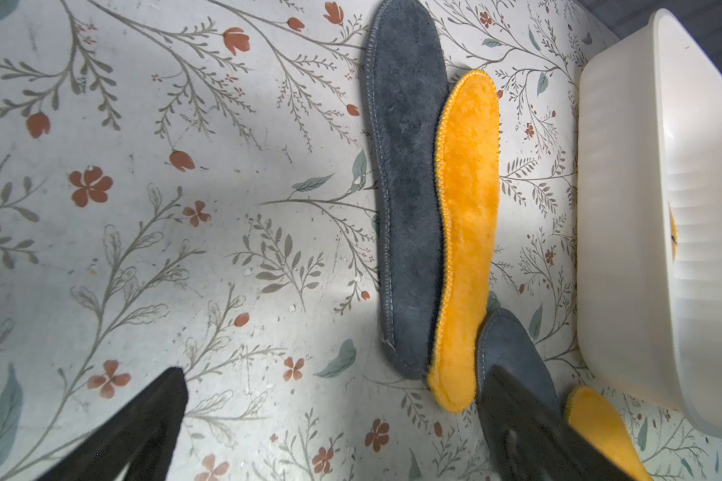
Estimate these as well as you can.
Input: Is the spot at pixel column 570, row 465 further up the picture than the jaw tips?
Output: no
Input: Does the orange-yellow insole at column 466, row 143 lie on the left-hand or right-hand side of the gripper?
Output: right
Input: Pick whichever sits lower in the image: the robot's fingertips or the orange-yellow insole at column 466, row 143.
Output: the robot's fingertips
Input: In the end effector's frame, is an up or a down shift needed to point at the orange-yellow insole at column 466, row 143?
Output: up
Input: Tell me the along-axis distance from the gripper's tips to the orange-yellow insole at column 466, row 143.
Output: 17.2cm
